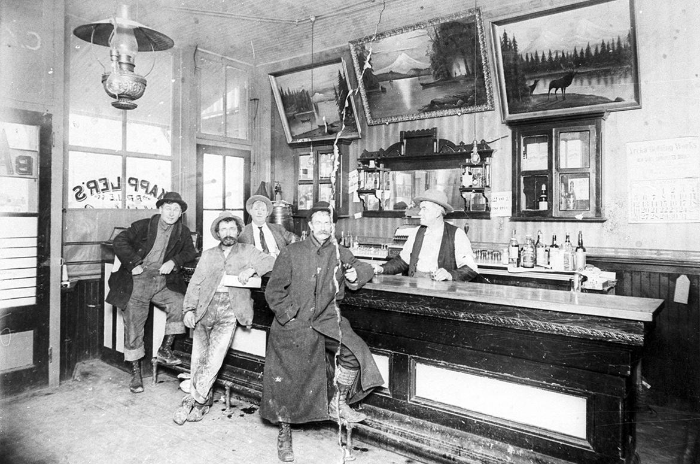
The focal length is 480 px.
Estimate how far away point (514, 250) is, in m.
4.777
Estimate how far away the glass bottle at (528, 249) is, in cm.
470.3
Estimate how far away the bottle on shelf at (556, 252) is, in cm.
450.4
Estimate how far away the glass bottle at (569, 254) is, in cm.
447.3
